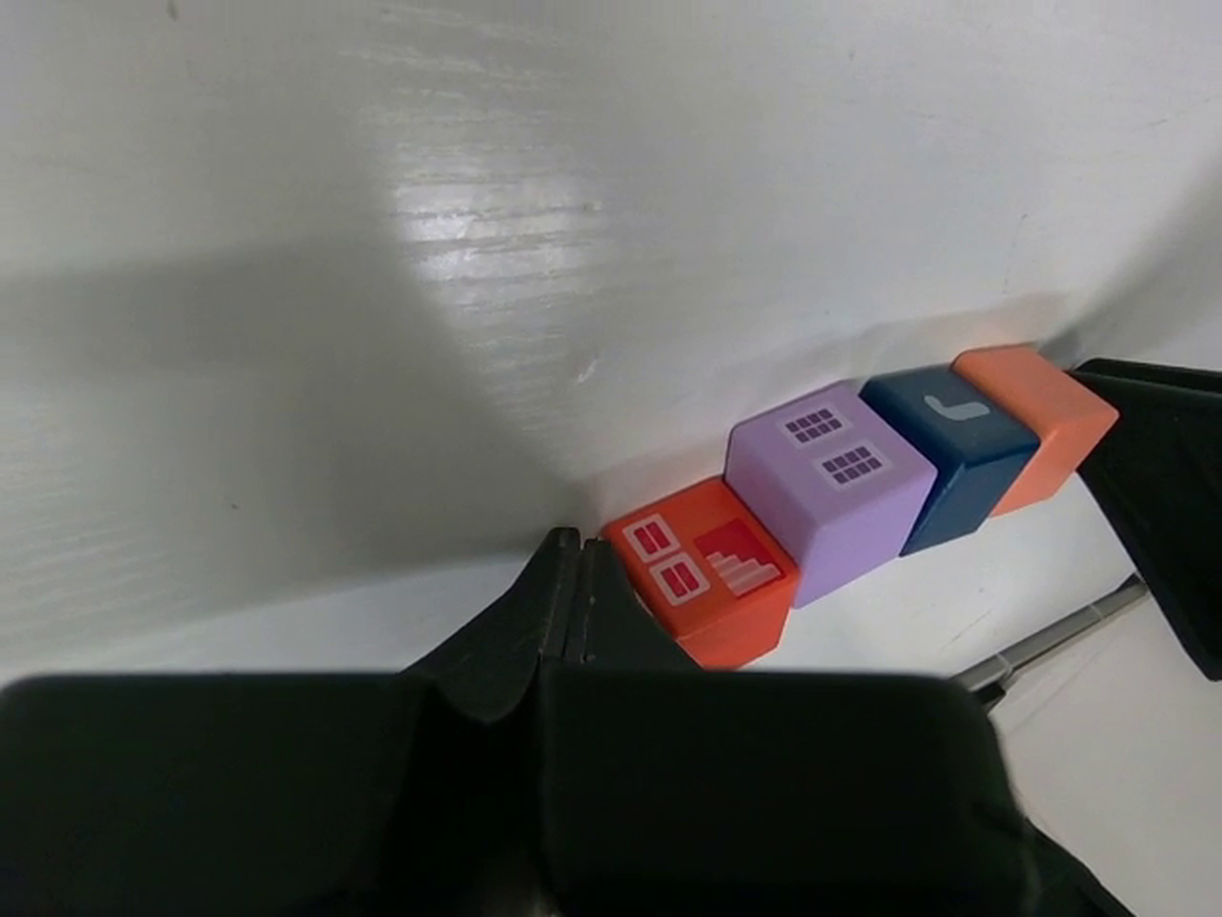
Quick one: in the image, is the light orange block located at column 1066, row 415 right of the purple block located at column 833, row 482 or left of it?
right
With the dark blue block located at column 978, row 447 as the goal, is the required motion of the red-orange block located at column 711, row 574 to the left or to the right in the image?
right
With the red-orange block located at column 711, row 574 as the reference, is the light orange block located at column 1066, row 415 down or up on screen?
up
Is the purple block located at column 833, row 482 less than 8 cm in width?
yes
